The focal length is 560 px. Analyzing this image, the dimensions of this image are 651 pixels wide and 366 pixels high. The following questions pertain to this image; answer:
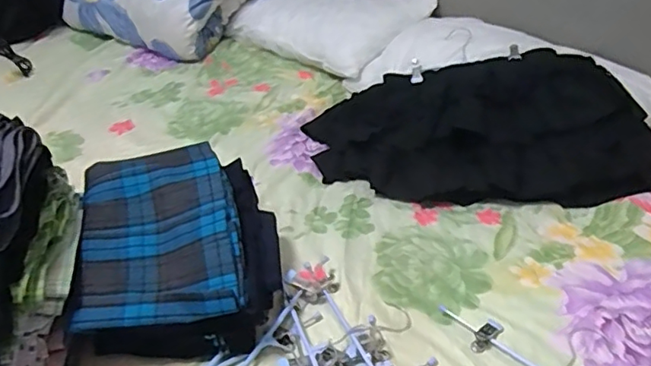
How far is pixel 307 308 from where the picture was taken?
0.731 metres

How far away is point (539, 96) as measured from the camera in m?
0.884

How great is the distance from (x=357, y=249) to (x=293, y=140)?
11.94 inches

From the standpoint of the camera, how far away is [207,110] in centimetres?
112.2

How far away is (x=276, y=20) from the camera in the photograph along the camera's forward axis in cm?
127.8

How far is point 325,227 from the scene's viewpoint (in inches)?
33.64

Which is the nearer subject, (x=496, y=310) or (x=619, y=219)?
(x=496, y=310)

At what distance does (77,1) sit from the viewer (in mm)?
1347

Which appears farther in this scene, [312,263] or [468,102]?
[468,102]

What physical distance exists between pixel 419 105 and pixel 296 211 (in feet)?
0.958

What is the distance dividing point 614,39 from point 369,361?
0.829 m

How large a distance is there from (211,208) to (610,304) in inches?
20.33

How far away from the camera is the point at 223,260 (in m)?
0.658

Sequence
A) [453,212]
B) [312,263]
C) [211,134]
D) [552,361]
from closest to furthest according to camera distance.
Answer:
[552,361] → [312,263] → [453,212] → [211,134]

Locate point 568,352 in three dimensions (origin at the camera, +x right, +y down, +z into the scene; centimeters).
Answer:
(28.5, 20.0, 66.9)

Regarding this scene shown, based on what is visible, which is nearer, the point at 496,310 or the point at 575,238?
the point at 496,310

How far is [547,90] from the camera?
883 millimetres

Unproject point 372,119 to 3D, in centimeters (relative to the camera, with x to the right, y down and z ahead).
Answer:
(8.4, -11.4, 100.7)

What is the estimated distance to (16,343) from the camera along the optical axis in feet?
1.727

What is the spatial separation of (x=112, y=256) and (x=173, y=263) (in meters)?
0.074

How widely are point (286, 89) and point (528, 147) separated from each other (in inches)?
20.51

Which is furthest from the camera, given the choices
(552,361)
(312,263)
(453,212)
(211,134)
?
(211,134)

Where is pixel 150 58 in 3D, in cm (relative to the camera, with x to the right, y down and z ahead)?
(-41.6, -29.5, 131.0)
